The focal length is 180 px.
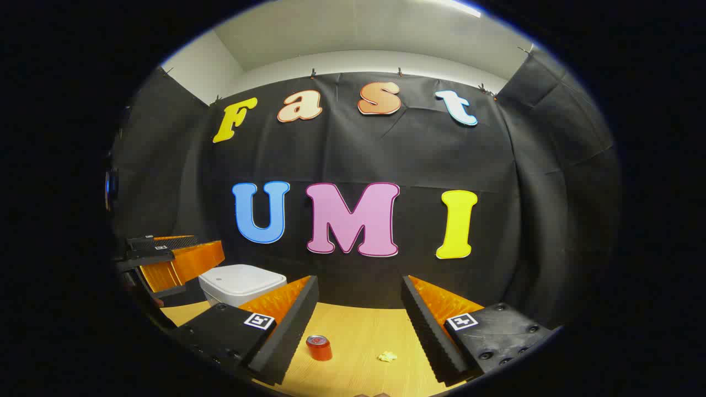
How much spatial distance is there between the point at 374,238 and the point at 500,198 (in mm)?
575

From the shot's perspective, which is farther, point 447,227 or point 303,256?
point 303,256

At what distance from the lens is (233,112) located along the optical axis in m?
0.694

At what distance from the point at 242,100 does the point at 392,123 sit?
2.846 ft

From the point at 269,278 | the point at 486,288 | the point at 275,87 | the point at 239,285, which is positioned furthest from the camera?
the point at 275,87

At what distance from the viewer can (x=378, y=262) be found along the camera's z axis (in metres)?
0.606

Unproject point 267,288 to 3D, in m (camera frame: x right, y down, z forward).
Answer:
(-0.200, 0.222, 0.323)

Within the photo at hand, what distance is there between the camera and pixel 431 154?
59.8cm

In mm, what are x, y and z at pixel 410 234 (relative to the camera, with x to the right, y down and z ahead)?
(198, 122, 592)

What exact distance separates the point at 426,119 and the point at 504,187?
0.480 m

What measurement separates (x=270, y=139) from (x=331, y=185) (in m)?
0.399

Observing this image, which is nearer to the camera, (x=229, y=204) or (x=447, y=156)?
(x=447, y=156)

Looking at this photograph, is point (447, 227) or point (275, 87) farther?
point (275, 87)

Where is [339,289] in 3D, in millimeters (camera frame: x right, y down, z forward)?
(-62, 394, 635)

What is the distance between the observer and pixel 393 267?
59.9 cm

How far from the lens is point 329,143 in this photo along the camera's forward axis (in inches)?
25.51

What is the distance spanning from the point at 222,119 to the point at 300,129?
0.592m

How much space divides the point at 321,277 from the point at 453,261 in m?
0.527

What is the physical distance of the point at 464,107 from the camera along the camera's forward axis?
587 millimetres

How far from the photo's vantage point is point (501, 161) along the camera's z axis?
1.833 feet

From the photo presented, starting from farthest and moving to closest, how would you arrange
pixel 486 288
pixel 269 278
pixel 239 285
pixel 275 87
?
pixel 275 87
pixel 486 288
pixel 269 278
pixel 239 285

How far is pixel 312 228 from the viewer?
0.645 m

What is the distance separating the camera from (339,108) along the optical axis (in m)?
0.646
